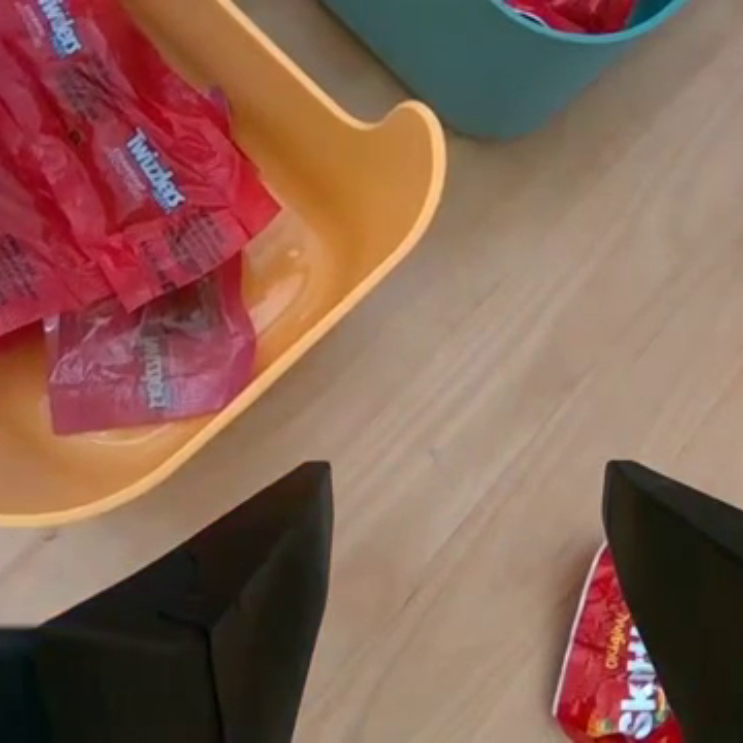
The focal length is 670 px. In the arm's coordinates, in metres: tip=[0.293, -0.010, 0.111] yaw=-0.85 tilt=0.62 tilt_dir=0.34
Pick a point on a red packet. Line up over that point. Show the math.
Red packet: at (618, 661)
Going straight down, the gripper lands at: (343, 513)
Offset right in the image: about 0.088 m
Offset up in the image: about -0.047 m
Image right, in the arm's axes = (cos(yaw), sin(yaw)) = (cos(-0.85), sin(-0.85)) = (0.660, -0.751)
Image up, in the arm's axes = (-sin(yaw), cos(yaw)) = (0.751, 0.660)
Move = offset right * image right + offset up * image up = 0.088 * (0.660, -0.751) + (-0.047) * (0.751, 0.660) = (0.023, -0.097) m
Goal = tip + move = (0.293, -0.010) + (0.023, -0.097) = (0.316, -0.107) m
Length of the move = sqrt(0.023^2 + (-0.097)^2) = 0.100 m
Already lined up (within 0.02 m)? 0.100 >= 0.02, so no
